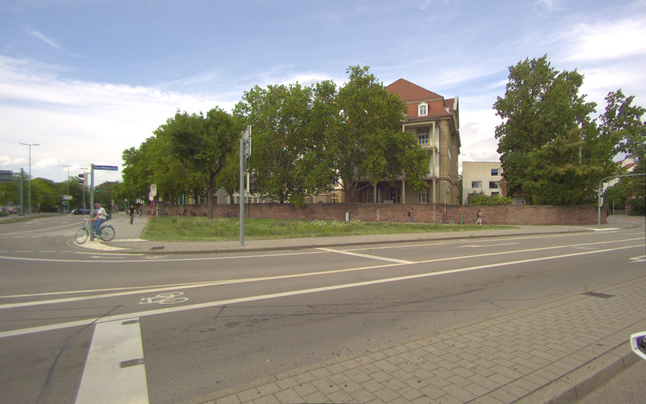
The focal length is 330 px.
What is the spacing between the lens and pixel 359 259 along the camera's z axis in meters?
10.6

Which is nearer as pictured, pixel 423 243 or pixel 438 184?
pixel 423 243

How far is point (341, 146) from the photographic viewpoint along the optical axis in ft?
140

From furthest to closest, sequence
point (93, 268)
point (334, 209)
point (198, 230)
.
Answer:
point (334, 209)
point (198, 230)
point (93, 268)

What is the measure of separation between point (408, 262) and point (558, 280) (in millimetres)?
3795

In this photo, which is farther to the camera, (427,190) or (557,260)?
(427,190)

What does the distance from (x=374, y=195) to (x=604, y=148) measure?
94.9ft

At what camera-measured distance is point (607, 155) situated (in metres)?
39.1

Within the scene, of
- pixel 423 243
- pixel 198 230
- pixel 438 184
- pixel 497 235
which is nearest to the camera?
pixel 423 243

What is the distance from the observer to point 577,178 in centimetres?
3901

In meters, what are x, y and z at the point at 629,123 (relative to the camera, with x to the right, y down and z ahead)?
(35.64, -9.15, 38.81)

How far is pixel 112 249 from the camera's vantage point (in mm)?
13093

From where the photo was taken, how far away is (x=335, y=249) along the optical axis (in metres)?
13.4

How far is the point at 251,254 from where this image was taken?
12.1m

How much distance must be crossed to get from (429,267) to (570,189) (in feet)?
129

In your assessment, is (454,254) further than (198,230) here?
No

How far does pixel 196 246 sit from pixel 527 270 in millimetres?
11505

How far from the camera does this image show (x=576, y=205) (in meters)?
41.1

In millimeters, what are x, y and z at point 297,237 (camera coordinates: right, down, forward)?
(-1444, 1661, 17300)

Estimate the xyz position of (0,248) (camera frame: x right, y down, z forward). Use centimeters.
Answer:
(-1185, 153, 1207)

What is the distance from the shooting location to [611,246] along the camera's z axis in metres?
14.1

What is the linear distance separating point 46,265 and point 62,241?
6.27 metres

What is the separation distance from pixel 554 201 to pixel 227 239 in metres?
40.1
